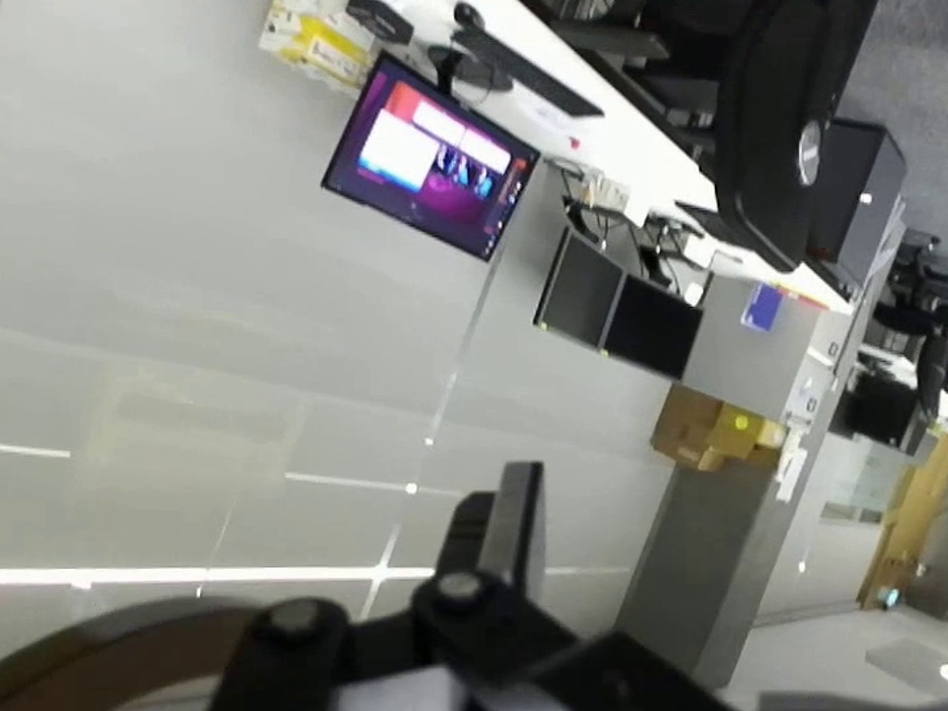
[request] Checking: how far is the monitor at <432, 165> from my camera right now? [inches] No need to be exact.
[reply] 95
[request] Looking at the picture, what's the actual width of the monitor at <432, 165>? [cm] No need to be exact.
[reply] 35
